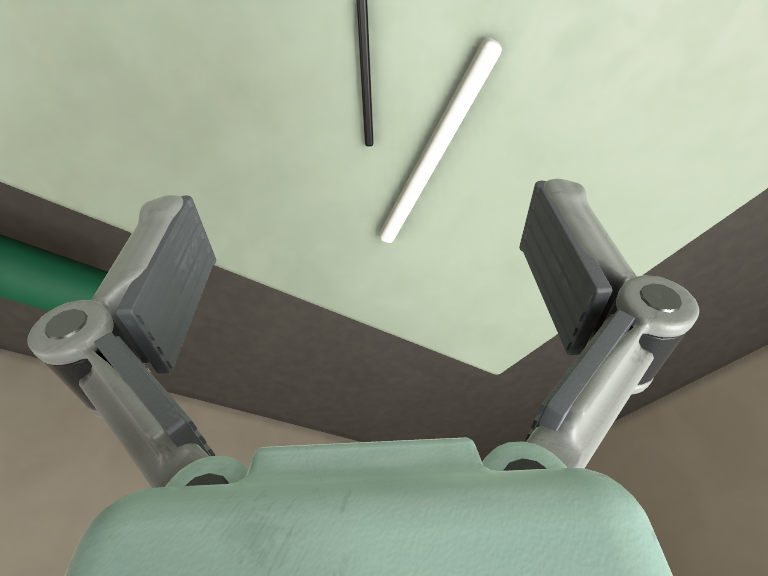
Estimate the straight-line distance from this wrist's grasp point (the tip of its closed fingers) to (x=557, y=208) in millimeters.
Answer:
54

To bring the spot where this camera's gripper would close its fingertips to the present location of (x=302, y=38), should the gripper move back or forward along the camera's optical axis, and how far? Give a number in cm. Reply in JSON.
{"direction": "forward", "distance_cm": 12.6}

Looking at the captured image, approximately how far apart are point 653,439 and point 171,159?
2339mm

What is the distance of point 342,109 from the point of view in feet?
0.957

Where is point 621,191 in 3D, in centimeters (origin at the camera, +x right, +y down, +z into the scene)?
(18.4, -7.5, 34.6)

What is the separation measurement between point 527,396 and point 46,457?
186.2 cm

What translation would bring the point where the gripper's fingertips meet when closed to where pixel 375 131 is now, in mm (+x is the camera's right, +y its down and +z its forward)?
(0, -86, 168)

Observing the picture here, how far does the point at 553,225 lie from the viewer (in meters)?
0.115

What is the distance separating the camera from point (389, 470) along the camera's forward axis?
6.0cm

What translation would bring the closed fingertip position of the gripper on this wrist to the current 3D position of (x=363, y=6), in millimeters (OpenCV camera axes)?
(-6, -134, 110)

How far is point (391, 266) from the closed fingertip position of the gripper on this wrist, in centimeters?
25.8

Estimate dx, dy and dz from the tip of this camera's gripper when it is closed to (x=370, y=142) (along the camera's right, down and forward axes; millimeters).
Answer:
(-4, -78, 168)

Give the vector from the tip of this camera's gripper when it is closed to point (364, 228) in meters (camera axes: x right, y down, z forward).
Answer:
(-0.010, -0.028, 0.227)

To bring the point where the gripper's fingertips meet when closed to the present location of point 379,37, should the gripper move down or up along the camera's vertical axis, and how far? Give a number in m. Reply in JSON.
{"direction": "up", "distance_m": 0.127}

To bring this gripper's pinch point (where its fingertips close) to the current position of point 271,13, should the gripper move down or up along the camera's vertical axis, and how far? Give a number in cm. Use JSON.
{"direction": "up", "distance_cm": 13.4}

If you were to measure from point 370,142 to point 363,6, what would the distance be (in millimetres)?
80

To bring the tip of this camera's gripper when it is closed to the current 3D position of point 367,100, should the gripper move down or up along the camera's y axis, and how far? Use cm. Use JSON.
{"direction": "up", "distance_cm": 9.8}

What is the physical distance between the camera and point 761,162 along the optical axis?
1.091 feet

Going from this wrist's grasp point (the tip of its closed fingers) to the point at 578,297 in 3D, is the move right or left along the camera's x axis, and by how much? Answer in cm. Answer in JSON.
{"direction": "right", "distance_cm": 5.1}

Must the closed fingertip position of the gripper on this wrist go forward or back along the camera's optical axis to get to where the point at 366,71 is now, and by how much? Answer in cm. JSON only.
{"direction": "forward", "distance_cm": 13.5}
